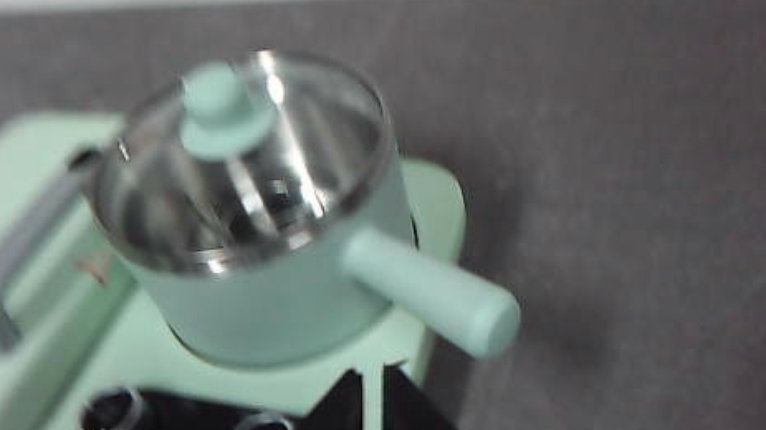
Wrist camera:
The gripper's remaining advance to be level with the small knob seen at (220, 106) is 24.2cm.
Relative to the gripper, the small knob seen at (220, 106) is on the left.
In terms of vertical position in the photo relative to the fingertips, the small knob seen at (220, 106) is further up.
